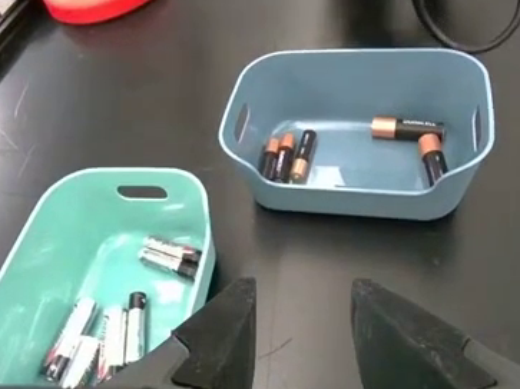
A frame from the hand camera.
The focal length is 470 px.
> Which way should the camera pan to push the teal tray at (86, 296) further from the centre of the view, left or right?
right
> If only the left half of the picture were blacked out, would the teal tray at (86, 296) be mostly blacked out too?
yes
